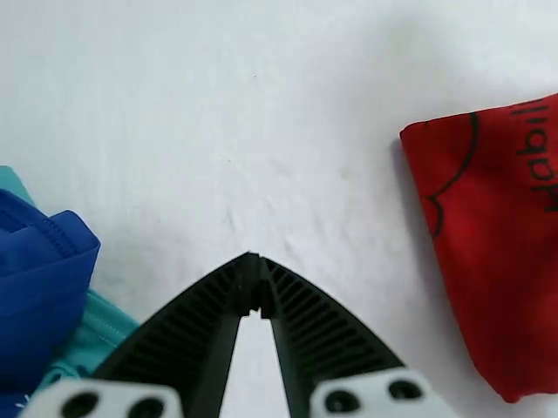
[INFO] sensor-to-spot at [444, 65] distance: 9.8 inches
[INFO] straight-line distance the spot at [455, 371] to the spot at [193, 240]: 6.0 inches
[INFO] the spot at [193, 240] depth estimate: 8.9 inches
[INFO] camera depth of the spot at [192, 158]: 9.5 inches
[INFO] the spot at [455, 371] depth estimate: 7.8 inches
